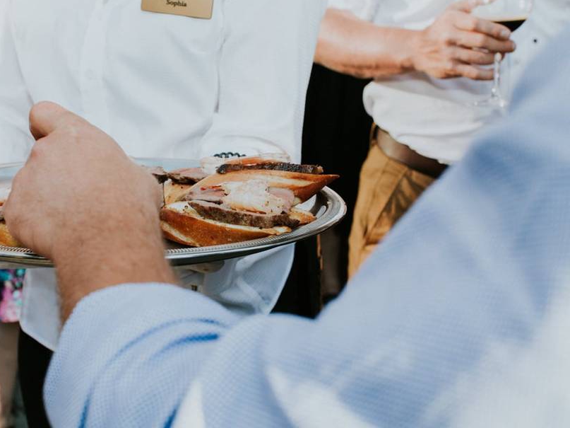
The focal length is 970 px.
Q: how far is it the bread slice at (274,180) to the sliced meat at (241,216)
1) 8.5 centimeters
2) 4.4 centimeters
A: 1
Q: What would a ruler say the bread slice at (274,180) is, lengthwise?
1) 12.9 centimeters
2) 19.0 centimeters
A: 1
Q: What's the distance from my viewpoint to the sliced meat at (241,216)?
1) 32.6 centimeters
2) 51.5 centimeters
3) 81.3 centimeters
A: 3
